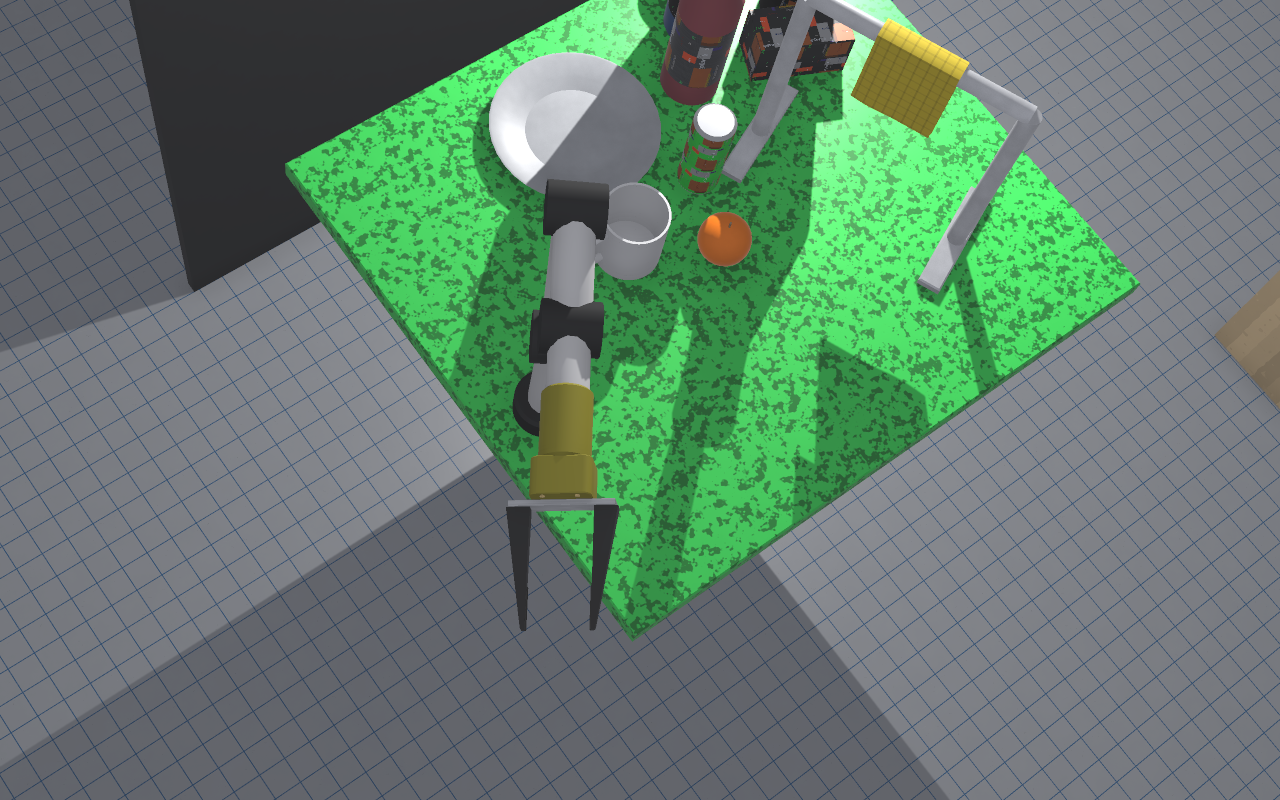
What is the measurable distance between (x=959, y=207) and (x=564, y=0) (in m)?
1.07

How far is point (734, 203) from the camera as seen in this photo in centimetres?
222.0

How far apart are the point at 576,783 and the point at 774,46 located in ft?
4.08

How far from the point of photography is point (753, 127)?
224.4cm

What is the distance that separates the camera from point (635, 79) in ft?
7.38

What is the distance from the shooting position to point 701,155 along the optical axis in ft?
6.99

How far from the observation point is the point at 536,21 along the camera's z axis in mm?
3058

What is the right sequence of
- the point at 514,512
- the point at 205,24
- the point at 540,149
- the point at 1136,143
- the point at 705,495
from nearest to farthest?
the point at 514,512 < the point at 705,495 < the point at 540,149 < the point at 205,24 < the point at 1136,143

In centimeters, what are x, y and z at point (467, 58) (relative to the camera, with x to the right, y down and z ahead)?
(-29.3, -57.9, 300.9)

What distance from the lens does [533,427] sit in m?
2.04

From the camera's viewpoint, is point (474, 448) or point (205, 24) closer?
point (205, 24)

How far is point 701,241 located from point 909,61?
337 millimetres

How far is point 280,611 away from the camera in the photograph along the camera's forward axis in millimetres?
2875

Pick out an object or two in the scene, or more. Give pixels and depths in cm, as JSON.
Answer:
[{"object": "box", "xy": [815, 53], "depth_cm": 226.7}, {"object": "mug", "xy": [633, 231], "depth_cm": 217.9}]

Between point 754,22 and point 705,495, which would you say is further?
point 754,22

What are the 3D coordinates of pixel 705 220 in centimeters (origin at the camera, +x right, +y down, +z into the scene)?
(8.0, -21.8, 215.4)

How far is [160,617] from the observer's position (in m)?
2.84

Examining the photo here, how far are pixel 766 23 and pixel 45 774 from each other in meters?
1.58
